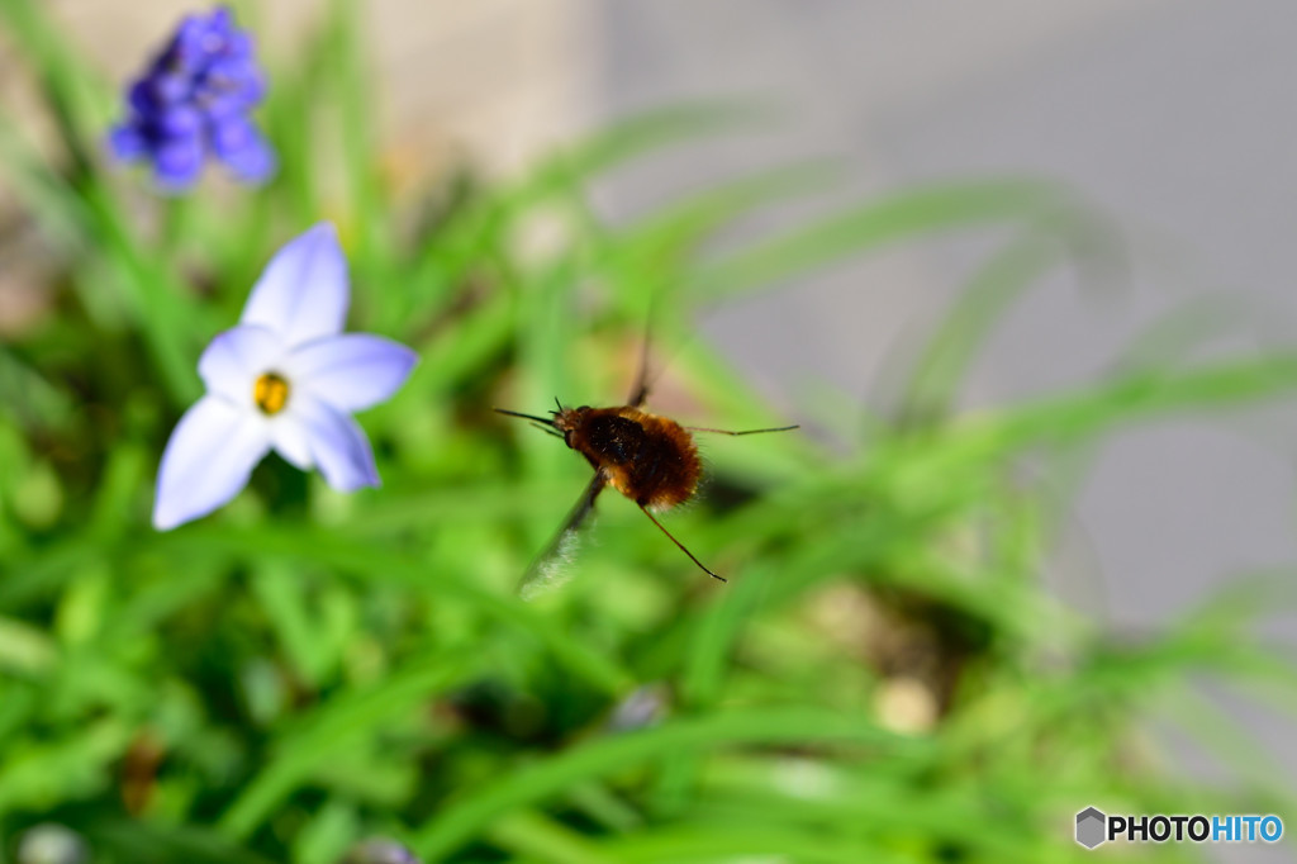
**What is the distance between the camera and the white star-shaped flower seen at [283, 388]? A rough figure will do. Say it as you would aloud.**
One hundred seventy-eight millimetres.

